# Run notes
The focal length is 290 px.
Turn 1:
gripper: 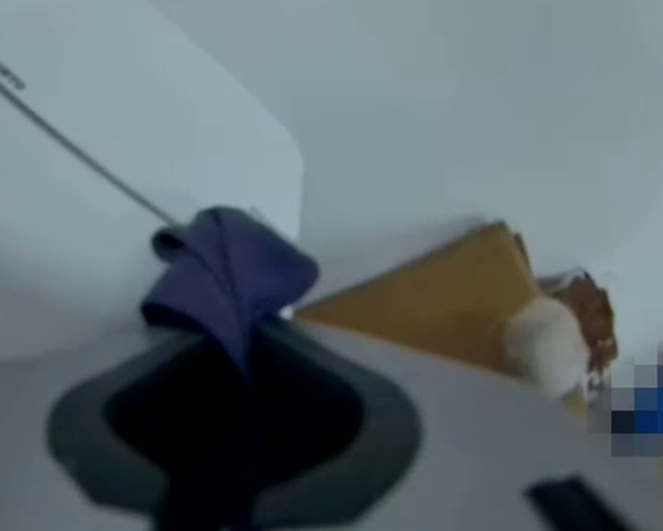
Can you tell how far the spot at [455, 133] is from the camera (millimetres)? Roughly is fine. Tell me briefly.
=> Estimated at 409 mm.
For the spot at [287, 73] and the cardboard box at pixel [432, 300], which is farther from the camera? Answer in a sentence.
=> My answer is the cardboard box at pixel [432, 300].
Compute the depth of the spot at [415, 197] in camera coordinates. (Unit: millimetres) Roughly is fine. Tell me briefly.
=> Around 494 mm.
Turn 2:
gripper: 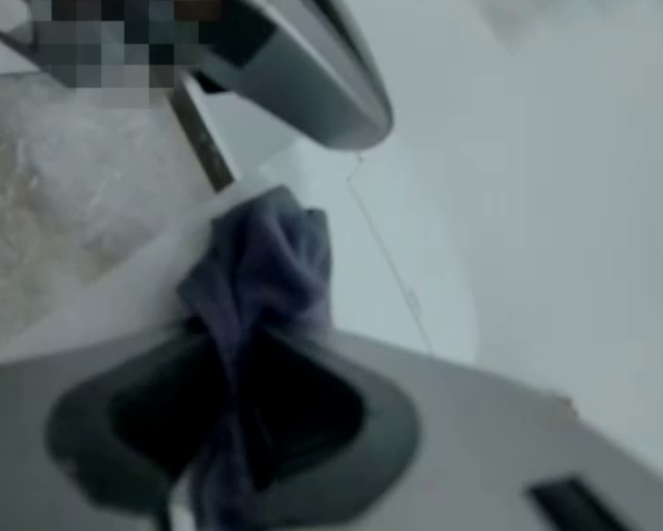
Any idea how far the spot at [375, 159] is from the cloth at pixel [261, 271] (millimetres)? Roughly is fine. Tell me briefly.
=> Approximately 226 mm.
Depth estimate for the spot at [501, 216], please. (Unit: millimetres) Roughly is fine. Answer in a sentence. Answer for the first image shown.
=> Its depth is about 535 mm.
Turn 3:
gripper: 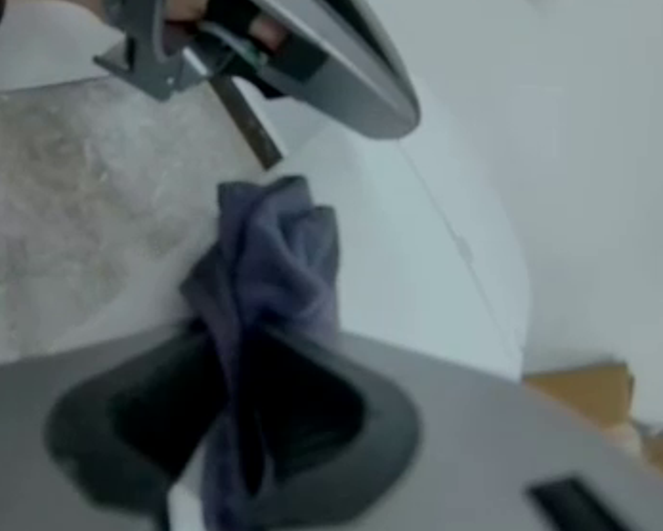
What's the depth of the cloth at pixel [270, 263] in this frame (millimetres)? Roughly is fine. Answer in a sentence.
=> The depth is 114 mm.
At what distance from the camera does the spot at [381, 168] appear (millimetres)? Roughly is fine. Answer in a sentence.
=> It's 230 mm away.
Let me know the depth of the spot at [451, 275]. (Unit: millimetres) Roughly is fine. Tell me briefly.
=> 279 mm.
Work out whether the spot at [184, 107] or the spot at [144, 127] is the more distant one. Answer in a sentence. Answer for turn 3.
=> That's the spot at [184, 107].
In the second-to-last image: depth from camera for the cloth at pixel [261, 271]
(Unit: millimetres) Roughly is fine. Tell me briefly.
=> Looks like 114 mm.
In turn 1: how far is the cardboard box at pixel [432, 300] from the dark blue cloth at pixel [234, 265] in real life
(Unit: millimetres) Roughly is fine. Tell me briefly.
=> Just about 465 mm.
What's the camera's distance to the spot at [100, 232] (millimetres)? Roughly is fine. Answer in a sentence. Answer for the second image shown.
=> It's roughly 460 mm from the lens.
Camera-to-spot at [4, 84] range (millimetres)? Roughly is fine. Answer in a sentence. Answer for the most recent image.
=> Its depth is about 264 mm.
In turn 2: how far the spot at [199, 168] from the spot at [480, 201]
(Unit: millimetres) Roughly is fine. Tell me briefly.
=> 659 mm or so.
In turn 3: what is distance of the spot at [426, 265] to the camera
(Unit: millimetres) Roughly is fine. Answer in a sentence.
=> I'd say 250 mm.
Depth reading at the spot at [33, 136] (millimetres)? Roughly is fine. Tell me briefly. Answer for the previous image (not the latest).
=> 328 mm or so.
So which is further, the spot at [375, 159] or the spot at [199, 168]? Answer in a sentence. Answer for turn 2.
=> The spot at [199, 168] is further.
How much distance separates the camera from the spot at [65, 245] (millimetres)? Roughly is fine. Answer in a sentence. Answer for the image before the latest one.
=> That's 401 mm.
